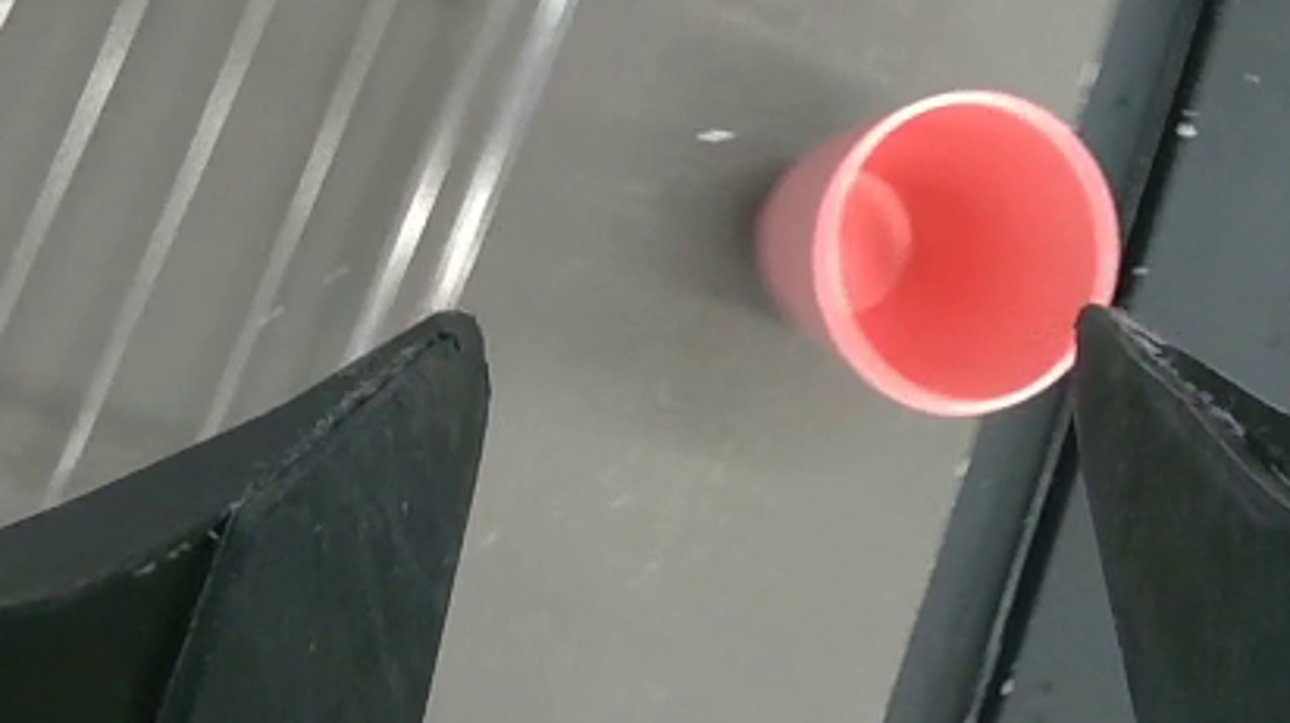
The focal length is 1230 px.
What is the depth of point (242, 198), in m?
0.353
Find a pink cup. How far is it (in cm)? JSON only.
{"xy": [944, 242], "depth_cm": 38.4}
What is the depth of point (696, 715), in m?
0.387
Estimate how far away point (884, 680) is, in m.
0.404
